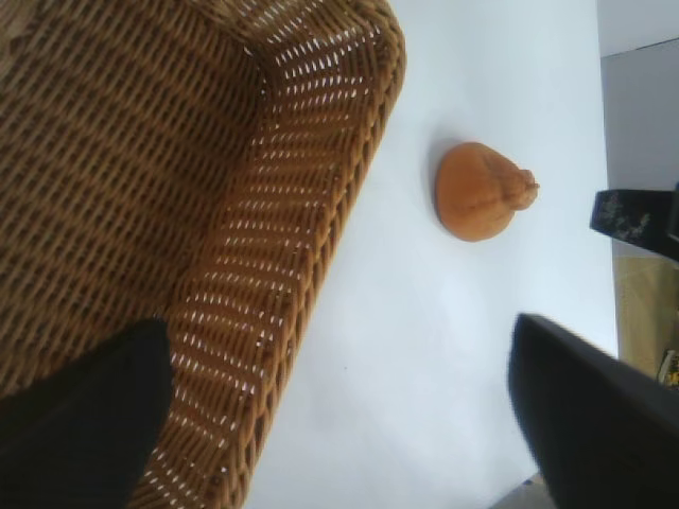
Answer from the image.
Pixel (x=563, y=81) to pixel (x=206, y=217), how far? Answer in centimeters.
47.8cm
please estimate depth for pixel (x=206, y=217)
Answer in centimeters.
30.9cm
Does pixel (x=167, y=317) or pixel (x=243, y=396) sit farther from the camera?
pixel (x=167, y=317)
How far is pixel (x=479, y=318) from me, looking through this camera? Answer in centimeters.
51.2cm
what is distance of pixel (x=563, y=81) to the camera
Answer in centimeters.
61.9cm
